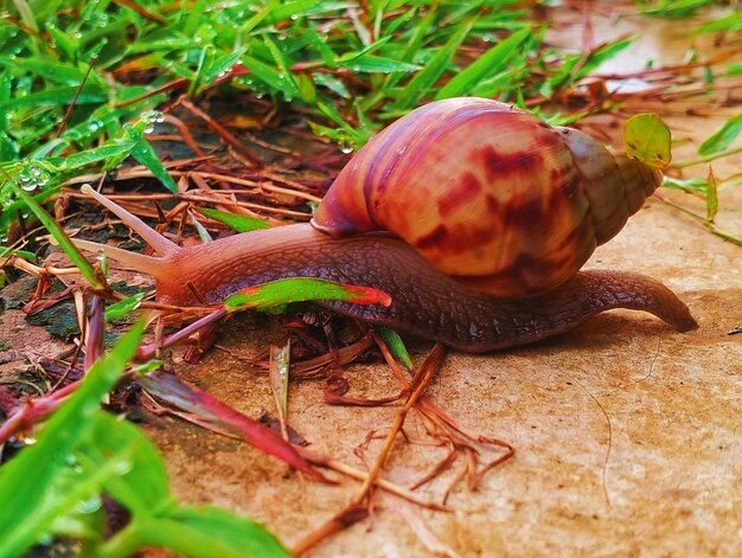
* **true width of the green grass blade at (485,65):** 0.006 meters.
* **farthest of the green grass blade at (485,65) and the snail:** The green grass blade.
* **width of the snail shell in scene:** 0.035 meters.
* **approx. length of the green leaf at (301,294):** 0.030 meters.
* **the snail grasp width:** 0.047 meters.
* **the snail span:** 0.107 meters.
